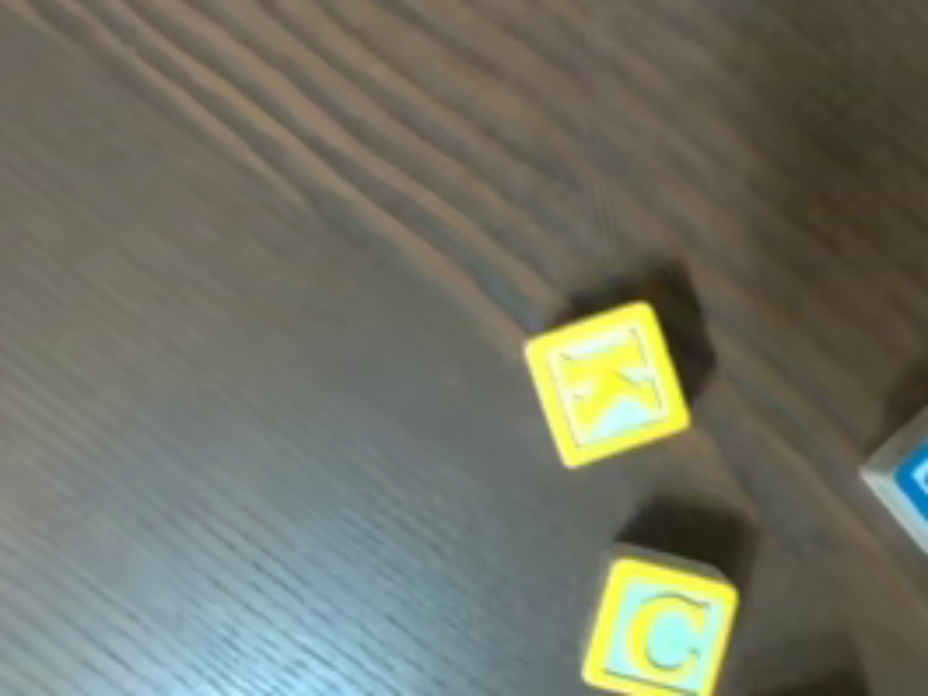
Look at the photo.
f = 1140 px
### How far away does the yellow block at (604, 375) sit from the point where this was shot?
254mm.

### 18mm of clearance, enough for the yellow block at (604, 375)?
No.

